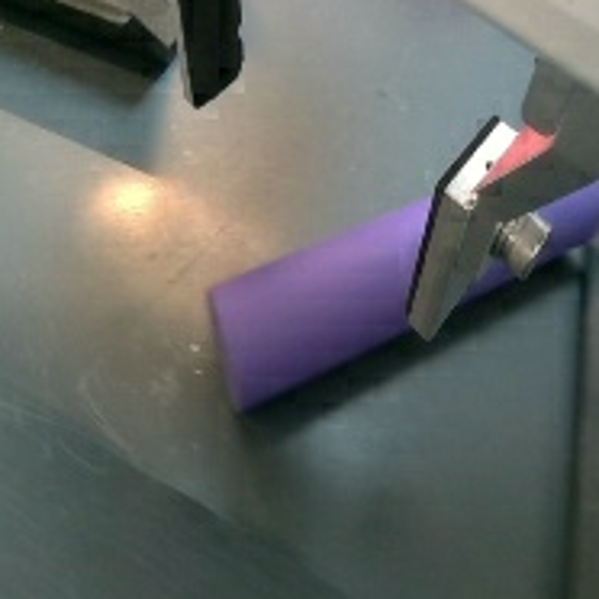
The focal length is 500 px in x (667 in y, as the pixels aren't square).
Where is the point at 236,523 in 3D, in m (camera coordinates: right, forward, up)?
(-0.020, 0.158, -0.052)

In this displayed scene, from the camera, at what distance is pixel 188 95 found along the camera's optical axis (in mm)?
165

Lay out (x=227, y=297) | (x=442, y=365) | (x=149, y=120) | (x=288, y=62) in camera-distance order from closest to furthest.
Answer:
(x=227, y=297)
(x=442, y=365)
(x=149, y=120)
(x=288, y=62)

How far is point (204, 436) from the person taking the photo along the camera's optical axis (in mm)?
170

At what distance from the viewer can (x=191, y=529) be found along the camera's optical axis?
13.9cm

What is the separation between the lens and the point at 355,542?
6.22 inches

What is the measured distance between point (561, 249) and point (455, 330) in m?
0.047

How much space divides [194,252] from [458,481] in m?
0.117

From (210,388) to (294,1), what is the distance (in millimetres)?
188

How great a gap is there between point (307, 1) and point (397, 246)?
0.166 metres

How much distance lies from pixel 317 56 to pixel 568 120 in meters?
0.193

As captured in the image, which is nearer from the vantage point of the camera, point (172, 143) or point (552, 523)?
point (552, 523)

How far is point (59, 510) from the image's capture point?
127 millimetres

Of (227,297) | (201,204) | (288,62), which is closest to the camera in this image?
(227,297)

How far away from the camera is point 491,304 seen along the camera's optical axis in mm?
199

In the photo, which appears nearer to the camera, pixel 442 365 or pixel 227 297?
pixel 227 297

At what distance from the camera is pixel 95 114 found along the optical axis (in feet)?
0.770

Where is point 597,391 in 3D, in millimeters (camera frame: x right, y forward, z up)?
(100, 171, -23)

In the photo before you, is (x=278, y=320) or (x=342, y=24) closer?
(x=278, y=320)

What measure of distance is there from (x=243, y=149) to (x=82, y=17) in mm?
88

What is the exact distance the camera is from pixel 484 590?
154 mm

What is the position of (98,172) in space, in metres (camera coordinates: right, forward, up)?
(-0.089, 0.219, 0.042)

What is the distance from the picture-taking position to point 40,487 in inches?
5.16
